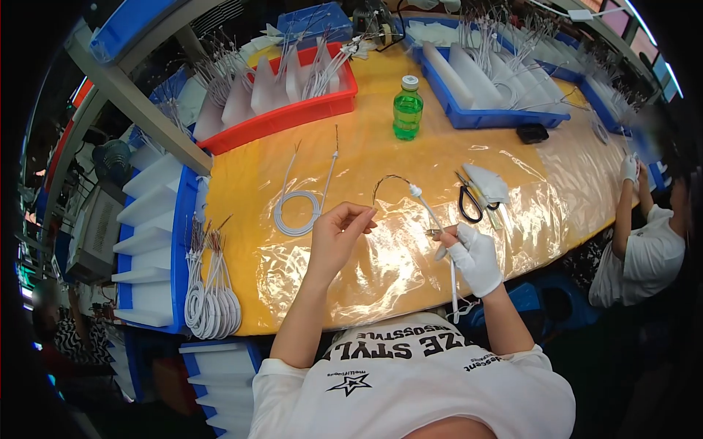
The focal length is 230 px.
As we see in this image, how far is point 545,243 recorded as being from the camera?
378 millimetres

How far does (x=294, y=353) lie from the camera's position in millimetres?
287

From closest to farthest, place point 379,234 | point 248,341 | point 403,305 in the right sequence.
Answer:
point 403,305 < point 379,234 < point 248,341

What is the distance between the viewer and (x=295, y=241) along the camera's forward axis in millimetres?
427

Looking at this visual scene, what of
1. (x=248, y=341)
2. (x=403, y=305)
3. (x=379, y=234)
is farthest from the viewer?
(x=248, y=341)

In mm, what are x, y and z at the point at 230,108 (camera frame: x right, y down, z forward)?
(-317, -280, 427)

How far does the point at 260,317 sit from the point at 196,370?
0.616 metres

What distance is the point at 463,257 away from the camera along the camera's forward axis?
269 mm

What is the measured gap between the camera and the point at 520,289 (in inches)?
22.93

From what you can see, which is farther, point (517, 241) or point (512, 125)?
point (512, 125)

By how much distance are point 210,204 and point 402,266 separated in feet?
1.532

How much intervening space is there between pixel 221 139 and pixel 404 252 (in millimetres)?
507

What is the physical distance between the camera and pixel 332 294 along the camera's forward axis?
0.401 meters

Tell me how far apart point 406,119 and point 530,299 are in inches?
27.43

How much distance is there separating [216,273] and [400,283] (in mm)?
356

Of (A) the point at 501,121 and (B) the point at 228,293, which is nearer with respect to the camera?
(B) the point at 228,293

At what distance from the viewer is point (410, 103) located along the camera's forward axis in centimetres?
41.5

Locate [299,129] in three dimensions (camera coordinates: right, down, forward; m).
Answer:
(-0.150, -0.230, 0.505)

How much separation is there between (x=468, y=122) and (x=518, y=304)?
0.587m

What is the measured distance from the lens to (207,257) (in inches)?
16.59

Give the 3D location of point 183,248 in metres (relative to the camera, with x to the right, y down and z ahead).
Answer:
(-0.408, 0.056, 0.400)

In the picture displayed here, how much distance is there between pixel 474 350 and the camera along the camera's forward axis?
24.3 centimetres
